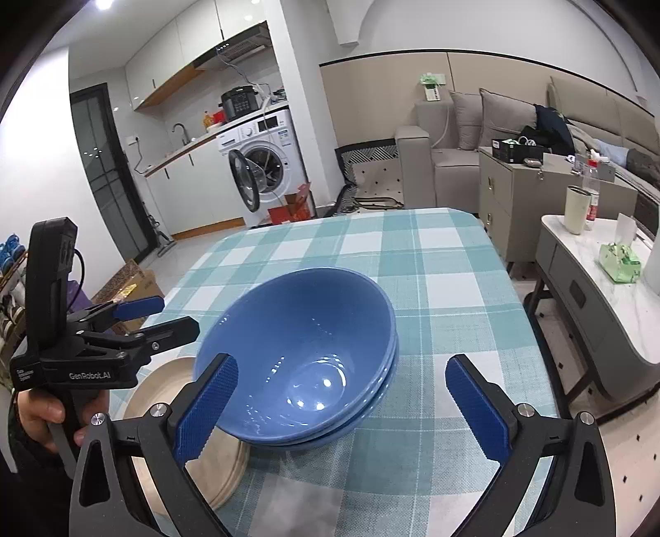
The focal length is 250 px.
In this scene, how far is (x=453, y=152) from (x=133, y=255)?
299.2 cm

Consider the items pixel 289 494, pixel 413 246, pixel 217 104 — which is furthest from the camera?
pixel 217 104

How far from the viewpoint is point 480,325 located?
0.889 feet

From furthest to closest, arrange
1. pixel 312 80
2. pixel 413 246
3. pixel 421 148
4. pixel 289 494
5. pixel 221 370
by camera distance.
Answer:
pixel 312 80, pixel 421 148, pixel 413 246, pixel 289 494, pixel 221 370

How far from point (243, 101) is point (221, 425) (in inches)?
79.97

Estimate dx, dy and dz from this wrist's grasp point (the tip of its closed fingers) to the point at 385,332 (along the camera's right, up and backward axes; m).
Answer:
(0.031, 0.002, -0.054)

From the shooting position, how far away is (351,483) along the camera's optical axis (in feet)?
0.558

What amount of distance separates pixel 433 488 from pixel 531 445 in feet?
0.535

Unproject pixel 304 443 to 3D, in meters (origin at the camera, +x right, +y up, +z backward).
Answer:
(-0.023, -0.095, -0.130)

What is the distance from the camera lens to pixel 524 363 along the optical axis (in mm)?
213

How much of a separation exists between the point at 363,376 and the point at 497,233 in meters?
0.978

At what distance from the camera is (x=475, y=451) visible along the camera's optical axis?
0.164m

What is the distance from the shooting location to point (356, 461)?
187mm

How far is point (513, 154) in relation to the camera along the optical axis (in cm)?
62.9

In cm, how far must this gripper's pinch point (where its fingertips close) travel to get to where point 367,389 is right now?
2.6

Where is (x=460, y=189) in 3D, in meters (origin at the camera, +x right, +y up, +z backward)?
(0.669, 0.544, -1.251)

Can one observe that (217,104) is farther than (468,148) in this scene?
Yes

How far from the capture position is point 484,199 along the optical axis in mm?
1000

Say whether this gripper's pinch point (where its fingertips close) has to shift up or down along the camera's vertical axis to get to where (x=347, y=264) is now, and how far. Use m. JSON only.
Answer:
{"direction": "up", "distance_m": 0.074}

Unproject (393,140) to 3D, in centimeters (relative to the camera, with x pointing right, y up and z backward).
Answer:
(41.9, 119.3, -180.2)

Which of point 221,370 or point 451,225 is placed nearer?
point 221,370

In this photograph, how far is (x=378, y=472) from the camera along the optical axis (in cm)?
17.4

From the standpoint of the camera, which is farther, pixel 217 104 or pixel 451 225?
pixel 217 104

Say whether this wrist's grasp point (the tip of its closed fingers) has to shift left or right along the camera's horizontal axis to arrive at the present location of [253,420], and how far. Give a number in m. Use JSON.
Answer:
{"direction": "left", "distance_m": 0.075}

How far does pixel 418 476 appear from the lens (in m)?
0.162

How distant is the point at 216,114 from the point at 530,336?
2647 millimetres

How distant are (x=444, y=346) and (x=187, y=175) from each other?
7.992ft
